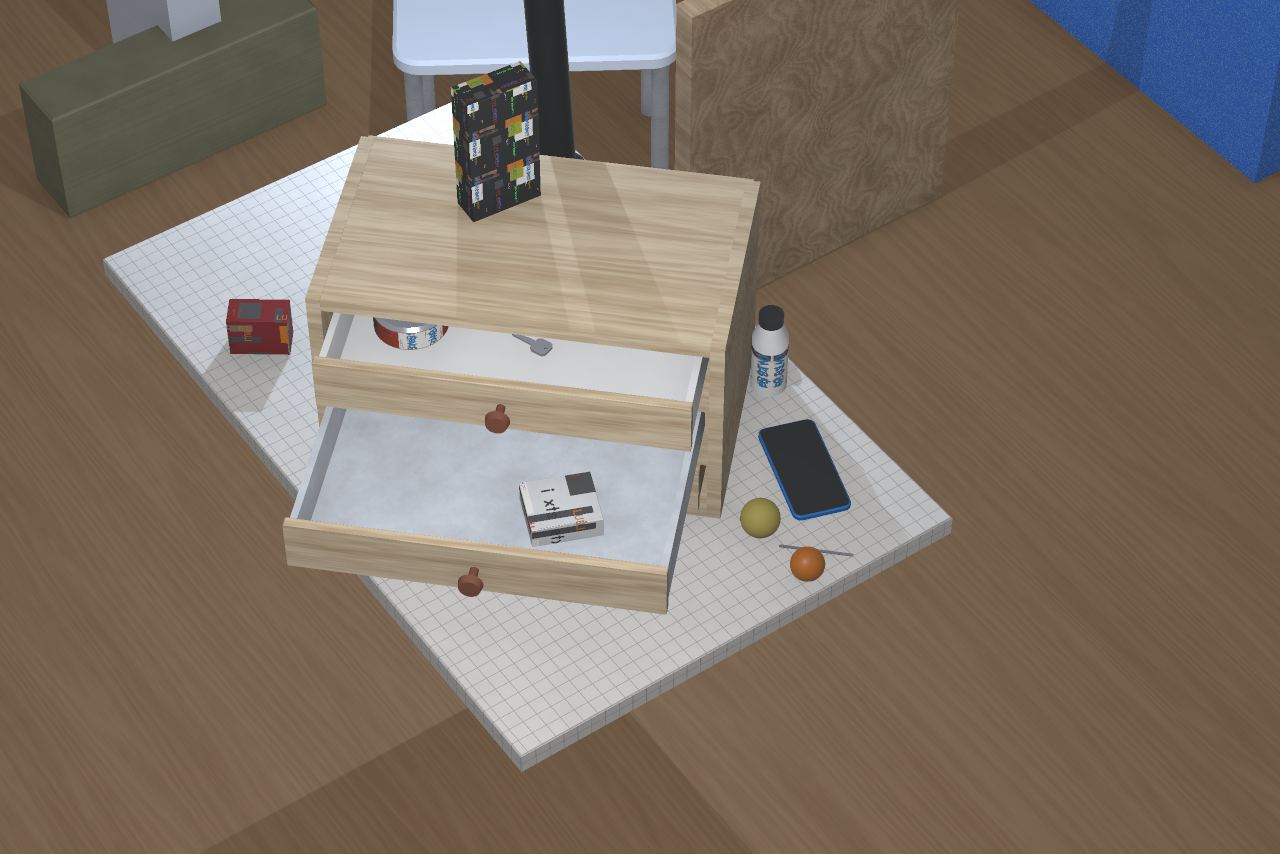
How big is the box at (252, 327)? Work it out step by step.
True size ~ 7.8 cm
Opposite edges: (227, 327), (292, 327)
Apparent size = 292 - 227 = 65 px
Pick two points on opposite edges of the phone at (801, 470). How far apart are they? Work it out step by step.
True size ~ 7.0 cm
Opposite edges: (777, 481), (830, 458)
Apparent size = sqrt((830 - 777)**2 + (481 - 458)**2) = 58 px
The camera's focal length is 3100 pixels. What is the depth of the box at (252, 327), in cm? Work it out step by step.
Distance from the camera = focal length * true size / apparent size = 3100 * 7.8 / 65 = 372.0 cm
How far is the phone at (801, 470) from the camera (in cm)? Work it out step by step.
Distance from the camera = focal length * true size / apparent size = 3100 * 7.0 / 58 = 374.1 cm
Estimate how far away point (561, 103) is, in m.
3.65
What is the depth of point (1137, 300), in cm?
502.7
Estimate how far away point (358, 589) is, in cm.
461.1
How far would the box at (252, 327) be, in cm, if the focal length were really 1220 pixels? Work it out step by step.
Distance from the camera = focal length * true size / apparent size = 1220 * 7.8 / 65 = 146.4 cm
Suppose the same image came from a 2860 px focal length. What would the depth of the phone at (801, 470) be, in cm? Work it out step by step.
Distance from the camera = focal length * true size / apparent size = 2860 * 7.0 / 58 = 345.2 cm
